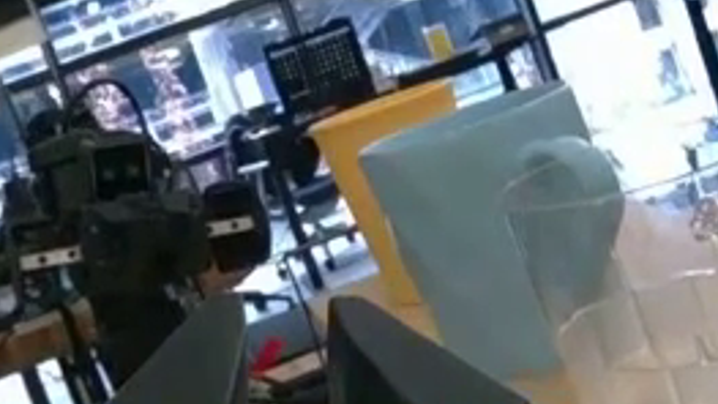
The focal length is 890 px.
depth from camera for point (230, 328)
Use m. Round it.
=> Its depth is about 0.09 m.
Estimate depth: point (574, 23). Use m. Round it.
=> The camera is 5.02 m from point (574, 23).
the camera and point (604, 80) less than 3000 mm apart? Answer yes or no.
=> no
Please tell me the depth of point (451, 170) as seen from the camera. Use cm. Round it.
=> It's about 33 cm away.
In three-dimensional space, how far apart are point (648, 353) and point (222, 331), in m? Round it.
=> Straight line: 0.19 m.
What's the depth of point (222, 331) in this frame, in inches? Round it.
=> 4 in, roughly.
